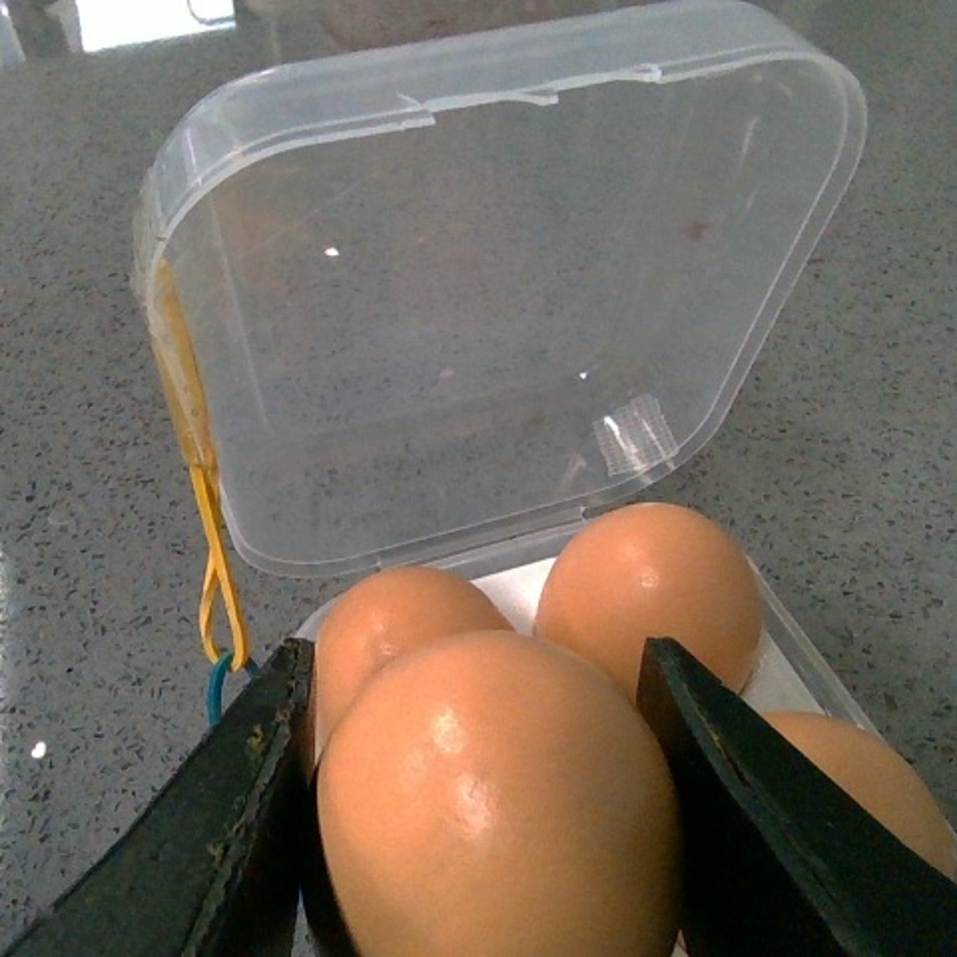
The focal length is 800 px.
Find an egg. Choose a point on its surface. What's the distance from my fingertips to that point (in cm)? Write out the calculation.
Where the fingertips would meet: at (459, 666), depth: about 10.0 cm
Egg: at (499, 806), depth: about 6.9 cm
Ahead = object depth - fingertip depth = 6.9 - 10.0 = -3.1 cm
Right of the fingertips: about 0.1 cm
Down from the fingertips: about 0.5 cm
Total distance = sqrt(ahead^2 + right^2 + down^2) = sqrt((-3.1)^2 + 0.1^2 + 0.5^2) = 3.1 cm
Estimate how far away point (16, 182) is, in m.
0.387
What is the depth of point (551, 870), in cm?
6.7
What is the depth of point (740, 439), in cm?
24.7
